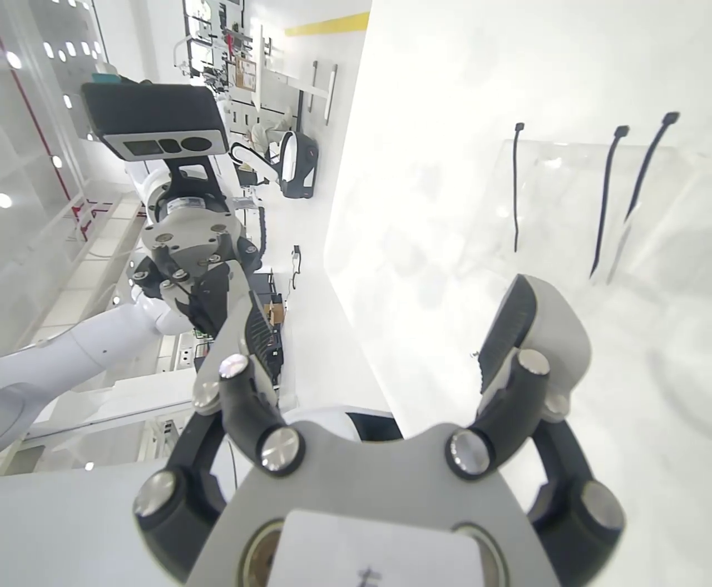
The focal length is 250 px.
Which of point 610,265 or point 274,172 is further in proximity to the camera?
point 274,172

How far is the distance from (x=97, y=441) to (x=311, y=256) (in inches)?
219.14

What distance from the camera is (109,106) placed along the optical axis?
0.14 metres

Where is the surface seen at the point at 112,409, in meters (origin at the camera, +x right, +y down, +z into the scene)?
(-5.291, 2.699, 4.941)

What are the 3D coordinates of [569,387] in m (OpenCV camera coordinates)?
(0.056, 0.033, 0.073)

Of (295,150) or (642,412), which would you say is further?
(295,150)

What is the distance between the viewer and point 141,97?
0.482 ft

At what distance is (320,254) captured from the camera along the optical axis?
9.510 ft

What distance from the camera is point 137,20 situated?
188.66 inches

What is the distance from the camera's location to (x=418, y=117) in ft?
1.07

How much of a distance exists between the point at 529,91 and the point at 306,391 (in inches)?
162.77

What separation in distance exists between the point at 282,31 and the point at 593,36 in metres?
5.38

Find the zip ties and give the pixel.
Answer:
(605, 195)

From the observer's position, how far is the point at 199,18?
493.5 cm

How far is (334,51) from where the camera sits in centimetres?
234.8

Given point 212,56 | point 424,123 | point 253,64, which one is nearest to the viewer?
point 424,123

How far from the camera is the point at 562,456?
6.8 centimetres

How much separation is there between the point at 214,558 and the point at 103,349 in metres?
0.54
